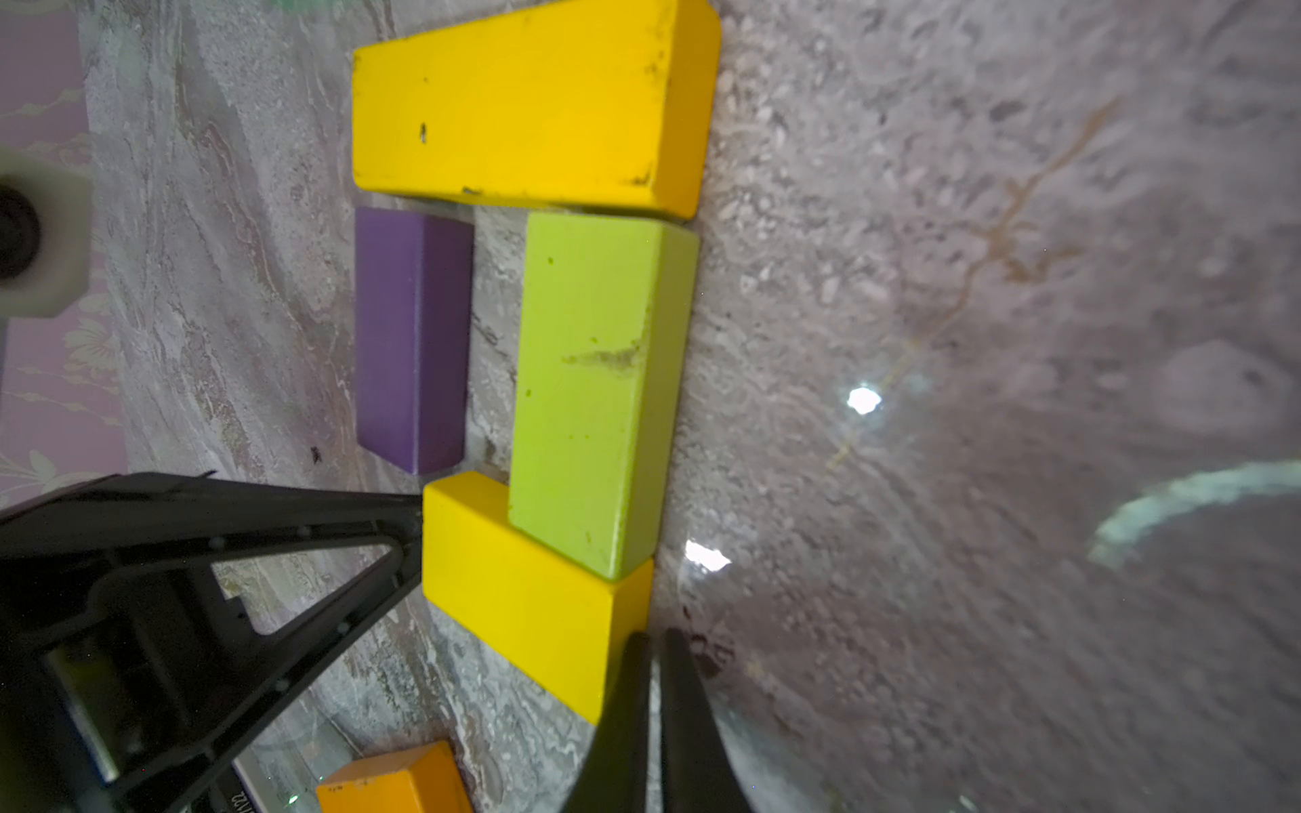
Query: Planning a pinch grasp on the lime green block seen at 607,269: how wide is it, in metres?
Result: Around 0.032 metres across.
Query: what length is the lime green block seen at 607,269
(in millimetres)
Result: Roughly 59 millimetres at its longest.
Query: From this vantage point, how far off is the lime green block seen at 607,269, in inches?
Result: 3.0 inches.
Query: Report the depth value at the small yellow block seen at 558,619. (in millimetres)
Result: 93 millimetres or so.
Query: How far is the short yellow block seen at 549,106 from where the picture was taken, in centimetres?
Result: Roughly 7.9 centimetres.
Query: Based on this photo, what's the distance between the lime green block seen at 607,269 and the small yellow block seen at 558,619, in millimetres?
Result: ~65 millimetres
